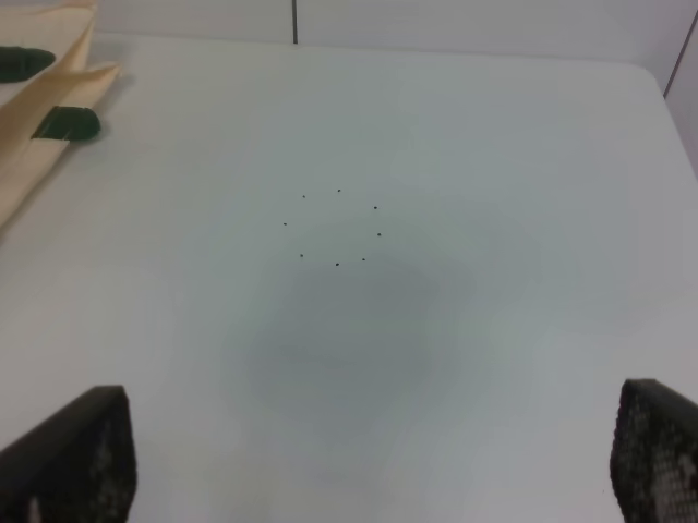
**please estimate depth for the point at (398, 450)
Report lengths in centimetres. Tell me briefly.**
The point at (398, 450) is at a depth of 35.4 centimetres.

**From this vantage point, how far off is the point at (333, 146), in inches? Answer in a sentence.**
The camera is separated from the point at (333, 146) by 21.2 inches.

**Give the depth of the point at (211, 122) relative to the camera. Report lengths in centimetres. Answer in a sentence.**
In this image, the depth of the point at (211, 122) is roughly 56.4 centimetres.

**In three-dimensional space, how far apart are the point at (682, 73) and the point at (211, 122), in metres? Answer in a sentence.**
A straight line from the point at (682, 73) to the point at (211, 122) would be 0.441 metres long.

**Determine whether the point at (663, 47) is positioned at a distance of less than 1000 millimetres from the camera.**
yes

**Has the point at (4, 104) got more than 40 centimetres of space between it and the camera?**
yes

